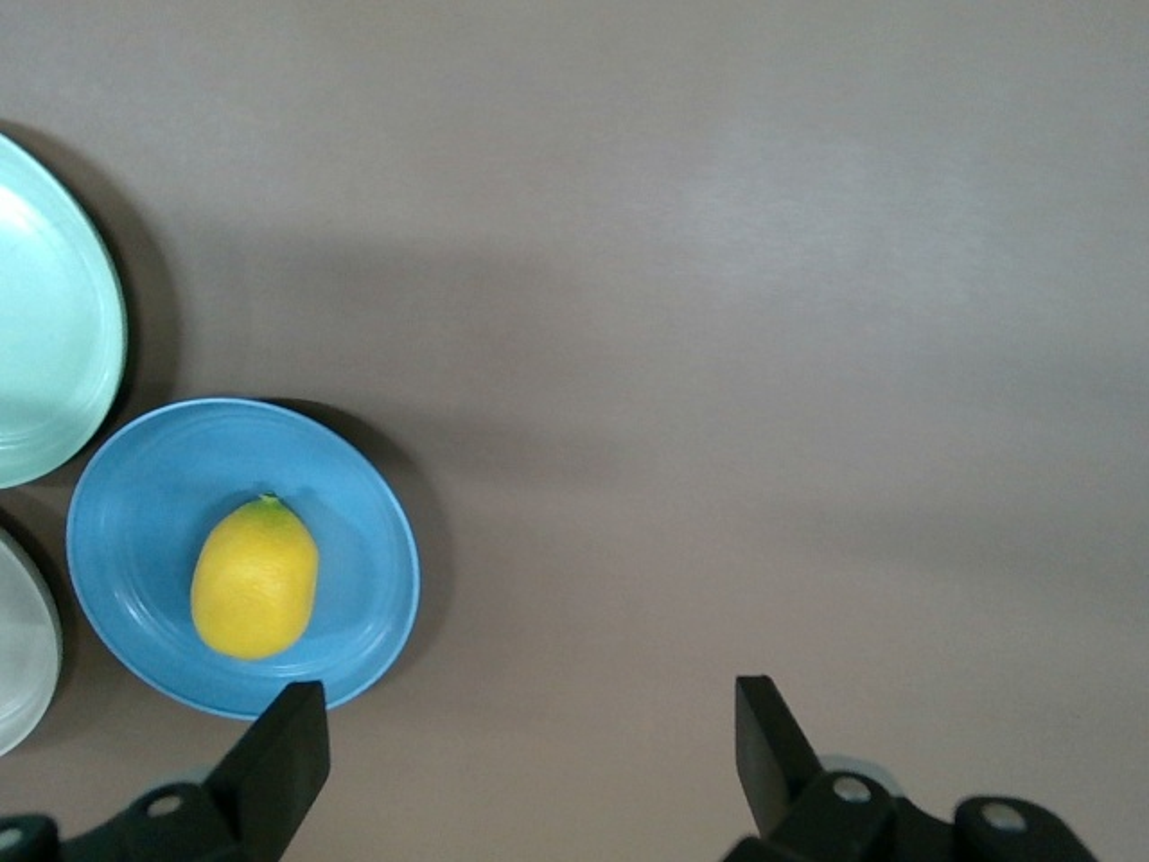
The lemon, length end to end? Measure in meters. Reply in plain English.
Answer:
The estimate for the length of the lemon is 0.087 meters.
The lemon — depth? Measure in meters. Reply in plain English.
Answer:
The depth of the lemon is 0.349 meters.
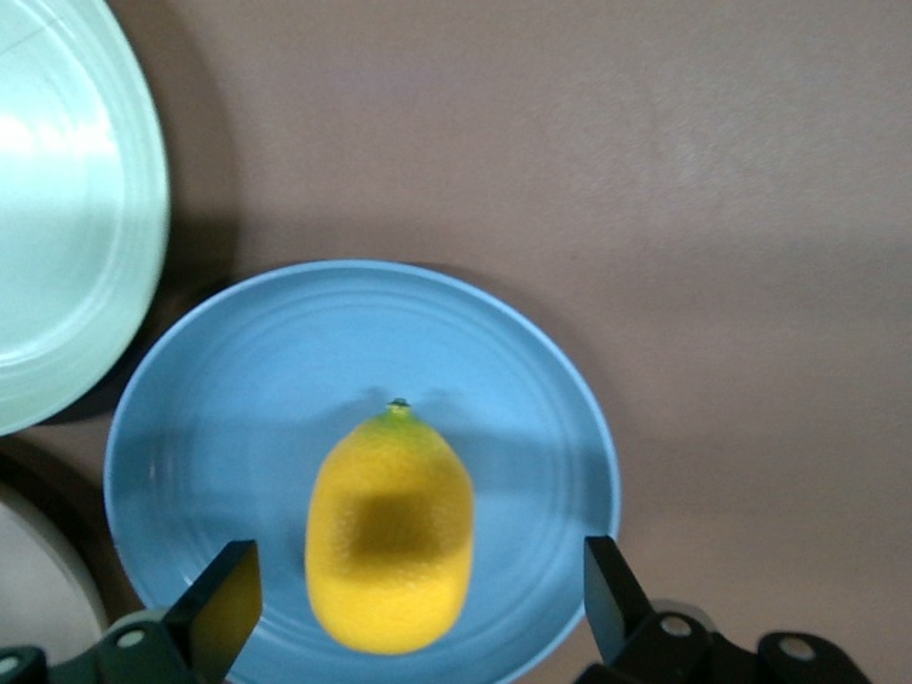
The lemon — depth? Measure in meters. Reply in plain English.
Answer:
The depth of the lemon is 0.174 meters.
